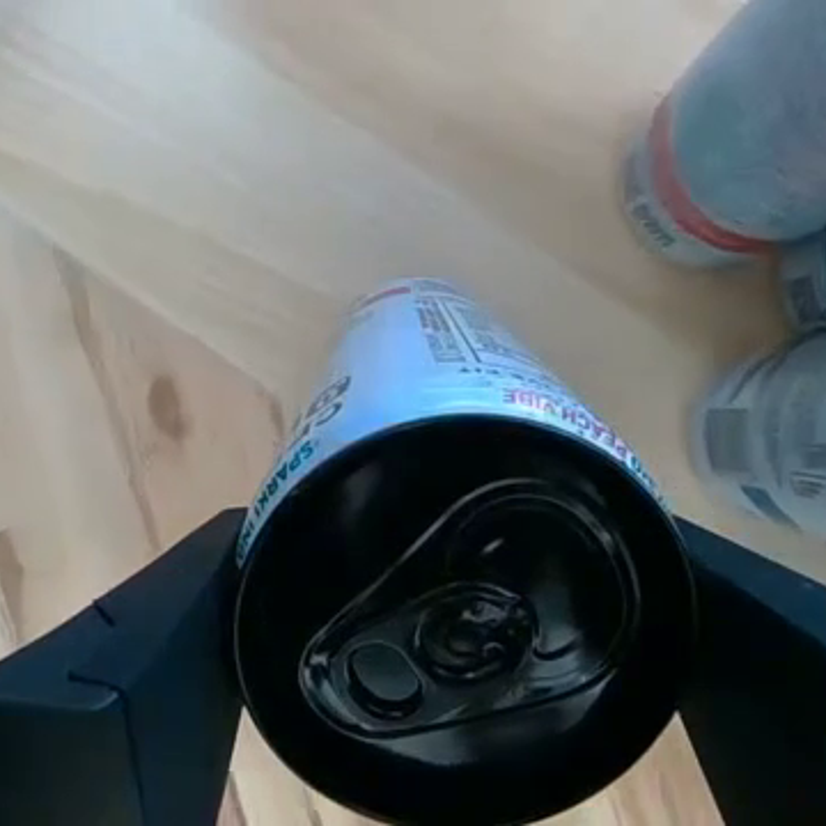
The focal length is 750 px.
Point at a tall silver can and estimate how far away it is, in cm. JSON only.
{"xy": [453, 492], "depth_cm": 8.4}
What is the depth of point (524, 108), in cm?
24.6
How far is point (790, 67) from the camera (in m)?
0.138
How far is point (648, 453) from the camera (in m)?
0.246
